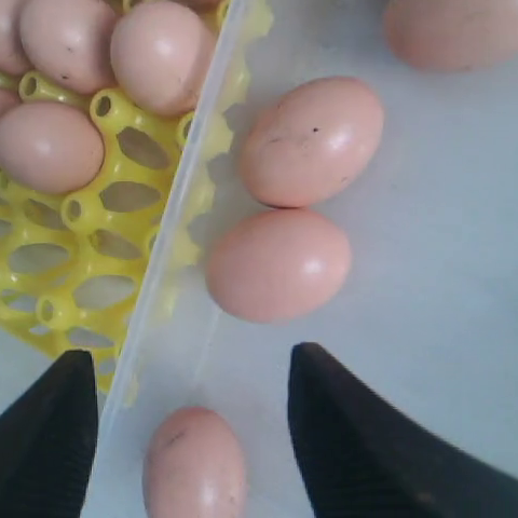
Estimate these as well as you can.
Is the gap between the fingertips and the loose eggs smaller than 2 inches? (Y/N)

N

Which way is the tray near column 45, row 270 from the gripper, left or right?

left

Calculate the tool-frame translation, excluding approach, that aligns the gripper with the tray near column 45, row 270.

2.8 inches to the left, then 1.6 inches down

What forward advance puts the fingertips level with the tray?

6.1 inches

